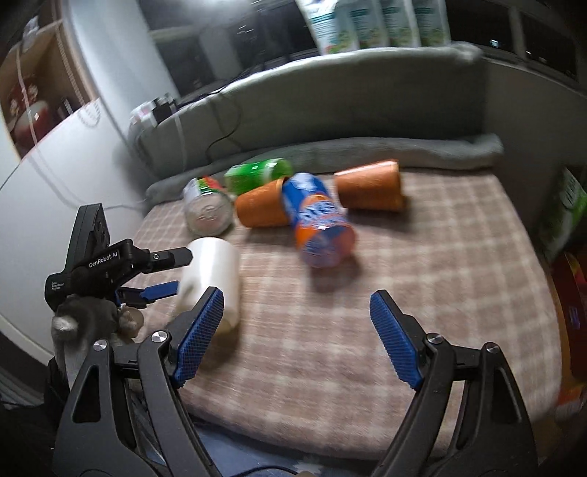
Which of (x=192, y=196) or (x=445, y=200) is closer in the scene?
(x=445, y=200)

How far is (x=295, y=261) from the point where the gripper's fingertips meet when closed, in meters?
0.157

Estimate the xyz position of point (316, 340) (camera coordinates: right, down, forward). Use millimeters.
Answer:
(21, 107, 205)

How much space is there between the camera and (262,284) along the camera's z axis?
276mm

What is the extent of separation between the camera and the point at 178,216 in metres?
0.470

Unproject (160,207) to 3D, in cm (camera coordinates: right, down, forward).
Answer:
(-37.0, -6.8, 54.6)

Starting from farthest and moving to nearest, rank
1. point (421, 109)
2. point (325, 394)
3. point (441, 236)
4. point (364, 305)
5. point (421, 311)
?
point (421, 109) > point (441, 236) > point (364, 305) > point (421, 311) > point (325, 394)

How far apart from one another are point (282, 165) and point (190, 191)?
0.160 meters

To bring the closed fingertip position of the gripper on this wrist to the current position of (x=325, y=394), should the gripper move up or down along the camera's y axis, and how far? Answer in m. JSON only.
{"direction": "down", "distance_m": 0.110}

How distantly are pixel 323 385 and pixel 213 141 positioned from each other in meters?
0.486

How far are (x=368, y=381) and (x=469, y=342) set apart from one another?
4.09 inches

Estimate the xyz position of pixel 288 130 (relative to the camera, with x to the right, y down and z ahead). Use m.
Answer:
(-0.012, -0.192, 0.399)

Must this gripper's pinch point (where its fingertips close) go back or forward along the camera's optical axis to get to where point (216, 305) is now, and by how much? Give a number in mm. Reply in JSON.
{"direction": "back", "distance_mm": 25}

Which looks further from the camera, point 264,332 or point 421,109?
point 421,109

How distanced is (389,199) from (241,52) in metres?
1.187

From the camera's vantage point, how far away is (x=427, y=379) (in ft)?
0.171

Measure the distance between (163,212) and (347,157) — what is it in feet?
1.505

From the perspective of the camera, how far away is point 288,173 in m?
0.375

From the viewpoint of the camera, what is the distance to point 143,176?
0.589 meters

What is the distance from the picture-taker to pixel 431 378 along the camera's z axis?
51 mm

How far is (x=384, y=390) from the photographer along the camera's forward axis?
0.150 meters

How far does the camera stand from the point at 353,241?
247 millimetres

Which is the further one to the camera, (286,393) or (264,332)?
(264,332)

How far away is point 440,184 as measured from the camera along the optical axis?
0.961 ft

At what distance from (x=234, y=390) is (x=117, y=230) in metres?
0.575

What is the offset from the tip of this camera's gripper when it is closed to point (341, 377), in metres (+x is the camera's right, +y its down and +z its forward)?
(0.041, 0.095, 0.042)

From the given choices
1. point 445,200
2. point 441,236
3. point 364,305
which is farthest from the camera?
point 445,200
